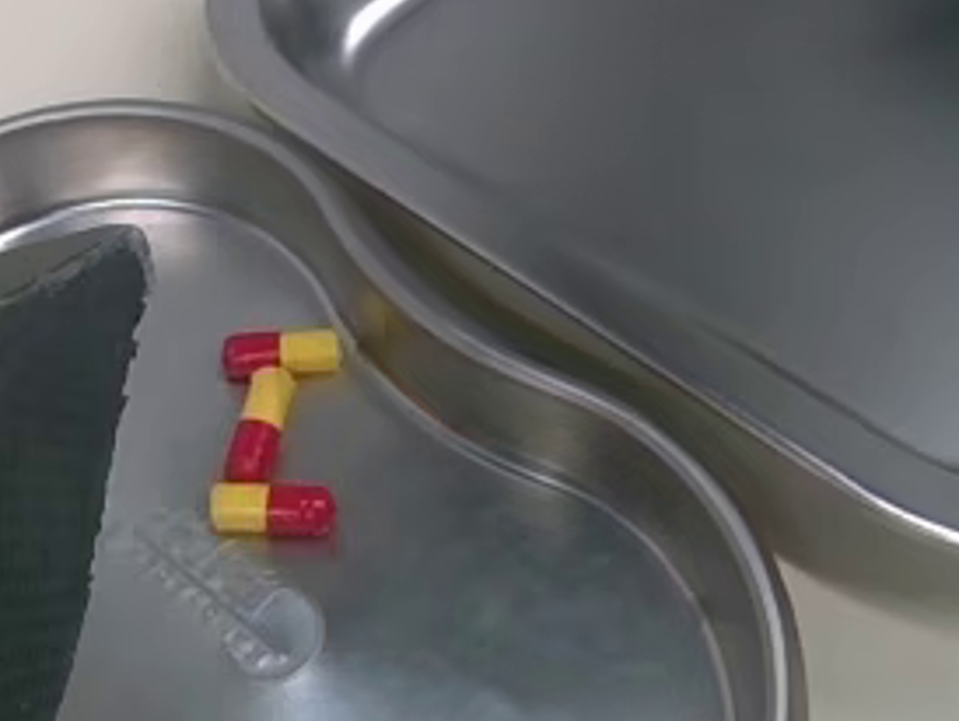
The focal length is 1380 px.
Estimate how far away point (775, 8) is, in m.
0.299
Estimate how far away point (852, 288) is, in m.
0.246
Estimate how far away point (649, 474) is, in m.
0.205
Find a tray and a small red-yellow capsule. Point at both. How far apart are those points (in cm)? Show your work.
Tray: pixel (757, 64), depth ≈ 28.8 cm
Small red-yellow capsule: pixel (243, 509), depth ≈ 21.5 cm
Difference across the image ≈ 12.0 cm
Depth difference = 28.8 − 21.5 = 7.3 cm
Total distance = √(difference across the image² + depth difference²) = √(12.0² + 7.3²) = 14.0 cm
